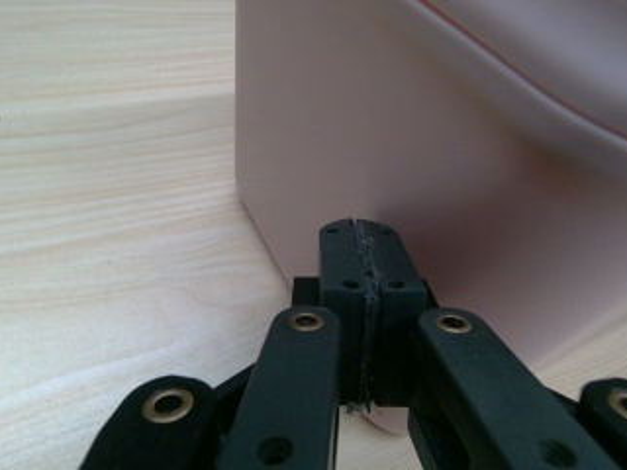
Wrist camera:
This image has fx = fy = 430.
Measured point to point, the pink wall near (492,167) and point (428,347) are 32 mm apart.
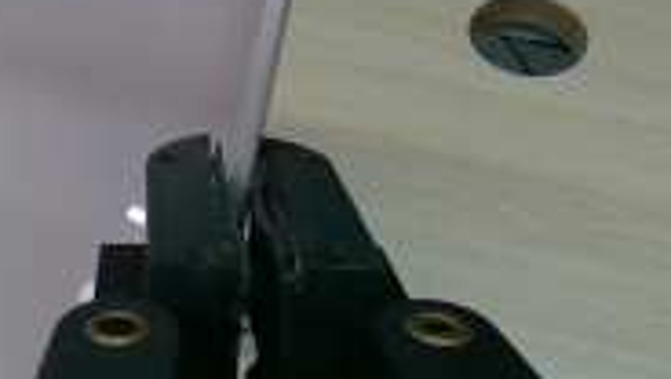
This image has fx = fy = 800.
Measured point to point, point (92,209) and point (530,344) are 193 mm apart.
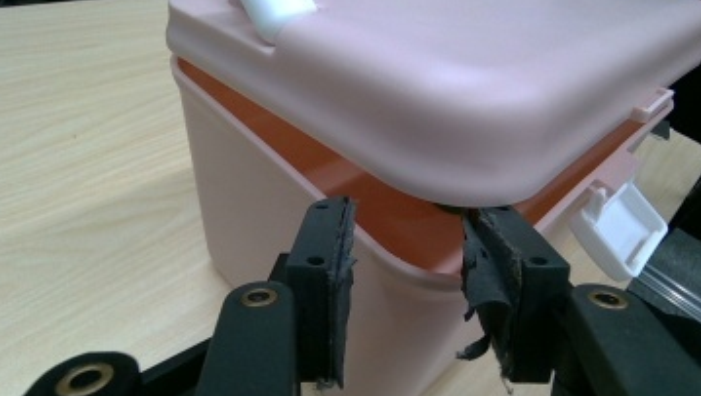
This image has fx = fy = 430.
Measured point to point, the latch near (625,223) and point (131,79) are 403 mm apart.
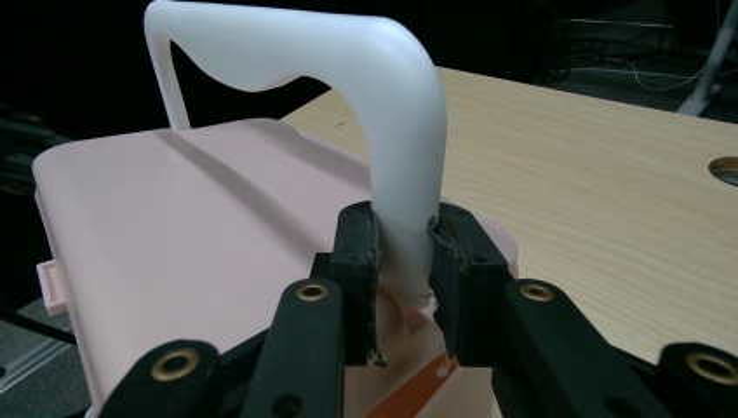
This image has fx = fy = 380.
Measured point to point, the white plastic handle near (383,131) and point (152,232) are 110 mm apart.
